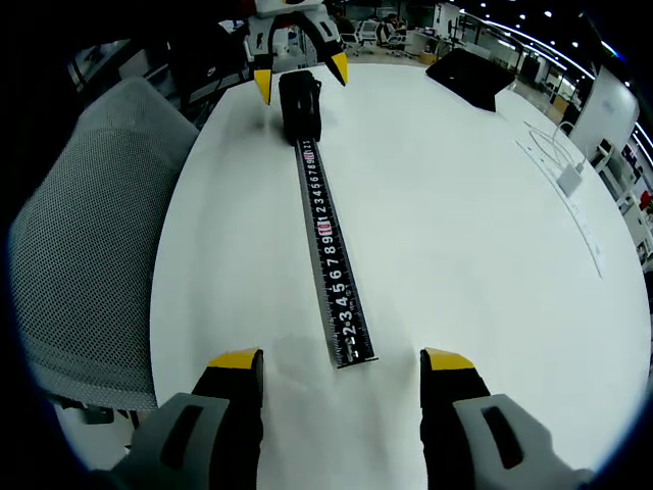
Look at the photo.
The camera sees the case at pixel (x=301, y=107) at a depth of 19.9 cm.
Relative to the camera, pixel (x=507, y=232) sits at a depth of 17.6 cm.
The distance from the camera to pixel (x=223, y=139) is 27.1 cm.
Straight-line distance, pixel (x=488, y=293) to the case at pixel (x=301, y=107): 26.0 cm.
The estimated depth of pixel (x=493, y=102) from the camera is 30.5 cm.
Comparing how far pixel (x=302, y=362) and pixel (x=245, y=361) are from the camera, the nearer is pixel (x=245, y=361).
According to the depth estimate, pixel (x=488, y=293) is 14.9 cm from the camera.
